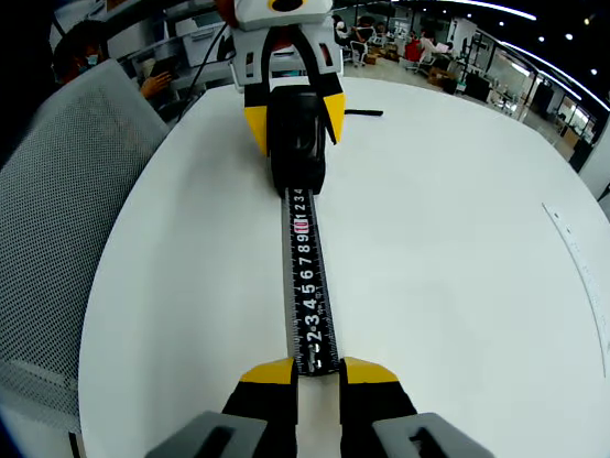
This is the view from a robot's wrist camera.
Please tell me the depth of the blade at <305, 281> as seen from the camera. about 5.6in
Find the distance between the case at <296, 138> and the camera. about 6.6in
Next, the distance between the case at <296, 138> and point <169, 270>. about 5.6in
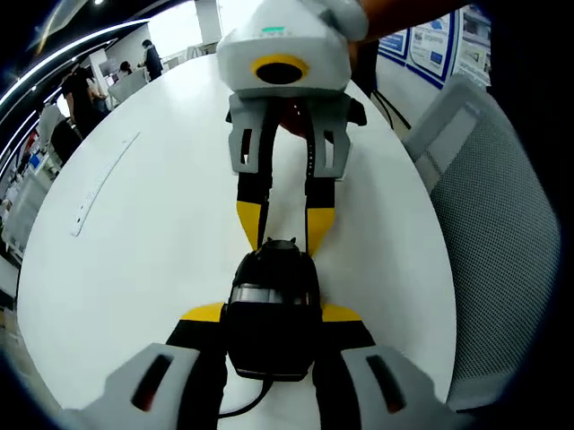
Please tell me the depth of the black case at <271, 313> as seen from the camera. about 2.7in
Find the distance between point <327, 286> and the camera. about 6.0in
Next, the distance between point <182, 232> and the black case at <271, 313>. about 6.2in
